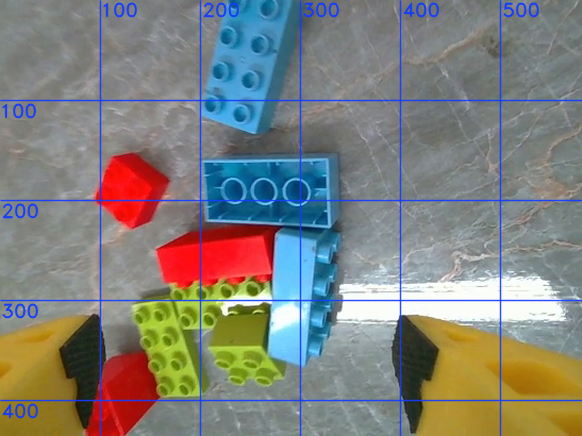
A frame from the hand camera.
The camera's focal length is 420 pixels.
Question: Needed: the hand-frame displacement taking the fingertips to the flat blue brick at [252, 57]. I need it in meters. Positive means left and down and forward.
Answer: 0.00, -0.04, 0.13

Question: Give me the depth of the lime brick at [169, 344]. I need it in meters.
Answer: 0.25

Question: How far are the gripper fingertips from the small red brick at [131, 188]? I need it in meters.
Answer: 0.16

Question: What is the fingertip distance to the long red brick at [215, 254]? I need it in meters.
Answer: 0.11

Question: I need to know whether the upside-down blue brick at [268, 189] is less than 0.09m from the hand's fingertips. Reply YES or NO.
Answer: NO

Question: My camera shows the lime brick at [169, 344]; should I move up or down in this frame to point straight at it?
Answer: down

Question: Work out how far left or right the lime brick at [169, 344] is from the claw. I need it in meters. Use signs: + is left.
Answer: 0.05

